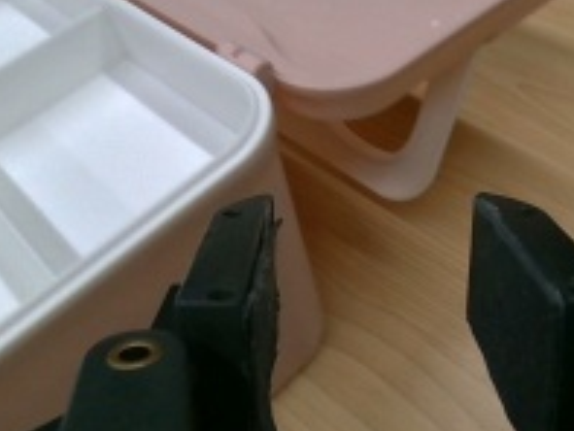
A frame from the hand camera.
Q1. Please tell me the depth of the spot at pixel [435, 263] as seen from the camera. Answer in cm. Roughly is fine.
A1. 29

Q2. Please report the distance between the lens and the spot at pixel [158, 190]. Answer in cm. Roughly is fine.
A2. 21

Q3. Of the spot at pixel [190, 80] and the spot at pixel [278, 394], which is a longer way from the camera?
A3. spot at pixel [278, 394]

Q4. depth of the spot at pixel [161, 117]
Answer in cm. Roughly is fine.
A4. 23

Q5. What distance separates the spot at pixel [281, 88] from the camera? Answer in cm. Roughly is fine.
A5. 22

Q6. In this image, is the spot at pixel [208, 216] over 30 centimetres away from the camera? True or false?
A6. false

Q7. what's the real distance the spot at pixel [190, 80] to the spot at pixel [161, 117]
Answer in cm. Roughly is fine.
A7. 2

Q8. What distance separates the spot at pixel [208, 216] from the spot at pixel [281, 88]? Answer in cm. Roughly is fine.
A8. 7

